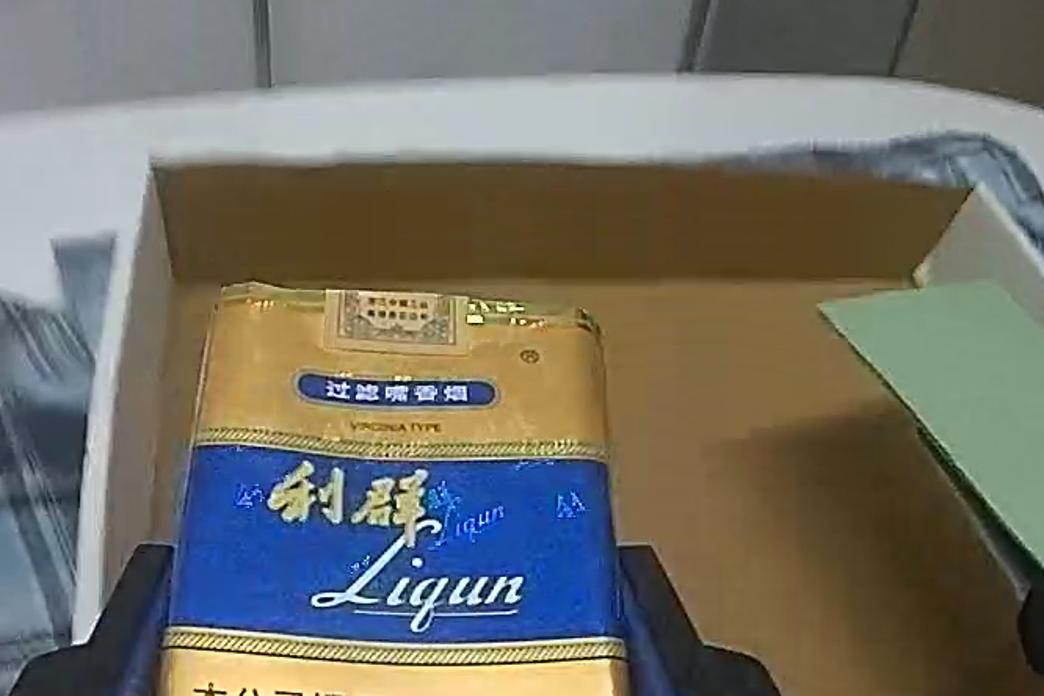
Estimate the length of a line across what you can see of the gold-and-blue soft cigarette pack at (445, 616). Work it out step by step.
Actual size ≈ 5.0 cm
Edge pixels: (168, 613), (621, 619)
Size in pixels = √((621 - 168)² + (619 - 613)²) = 453 px
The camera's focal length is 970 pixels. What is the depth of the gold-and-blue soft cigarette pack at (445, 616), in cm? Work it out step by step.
Distance = focal length × actual size / size in pixels = 970 × 5.0 / 453 = 10.7 cm
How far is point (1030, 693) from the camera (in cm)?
17.5
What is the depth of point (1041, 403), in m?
0.167
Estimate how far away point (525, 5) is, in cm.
132.8
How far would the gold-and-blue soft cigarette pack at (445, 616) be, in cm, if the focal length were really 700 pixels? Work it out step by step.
Distance = focal length × actual size / size in pixels = 700 × 5.0 / 453 = 7.7 cm
